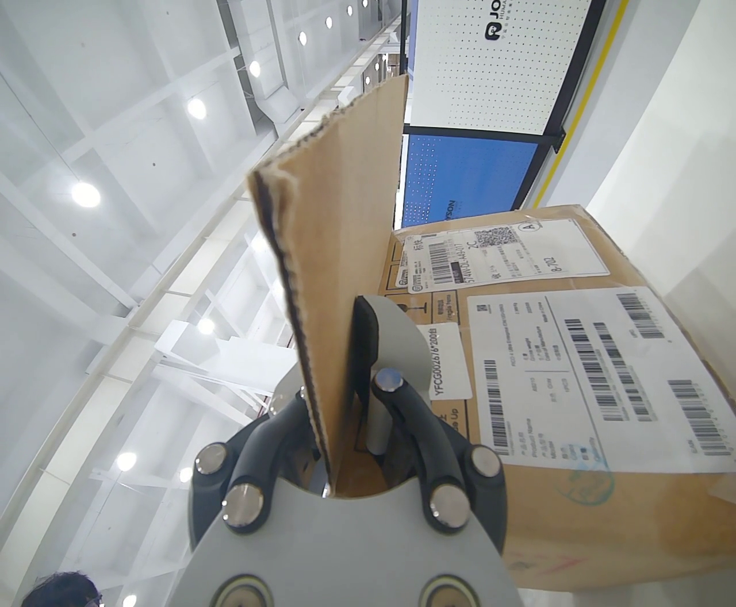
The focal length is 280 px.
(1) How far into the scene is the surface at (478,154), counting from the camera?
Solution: 79.4in or so.
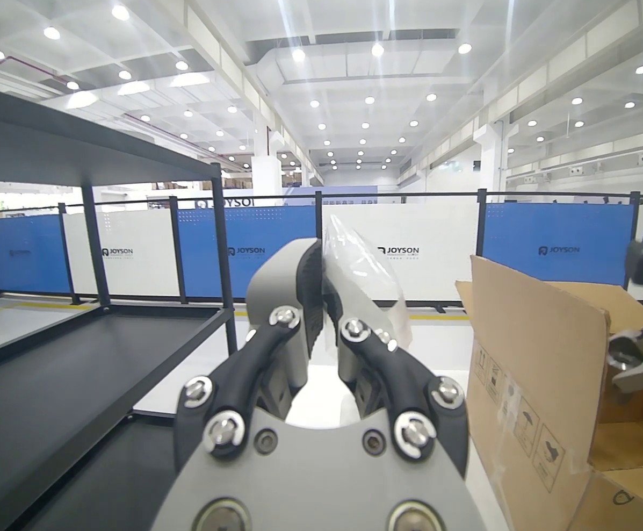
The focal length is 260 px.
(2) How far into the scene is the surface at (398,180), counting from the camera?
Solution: 296.2in or so.
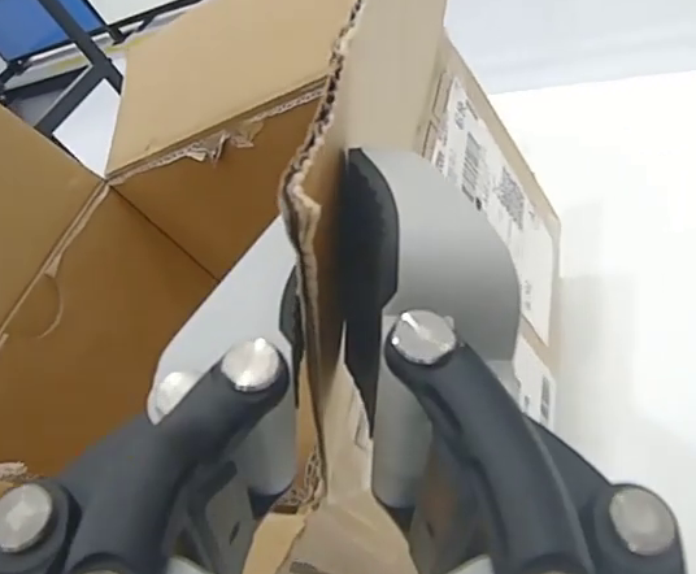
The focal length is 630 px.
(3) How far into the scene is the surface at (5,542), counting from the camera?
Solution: 3.0in or so.
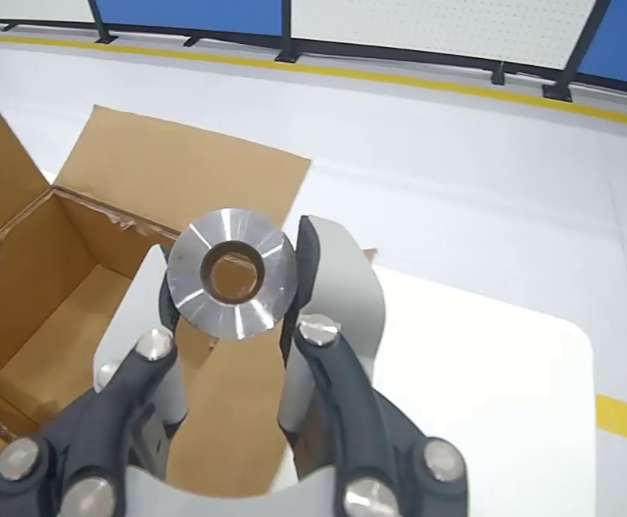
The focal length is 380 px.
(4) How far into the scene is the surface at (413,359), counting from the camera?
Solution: 18.9in or so.
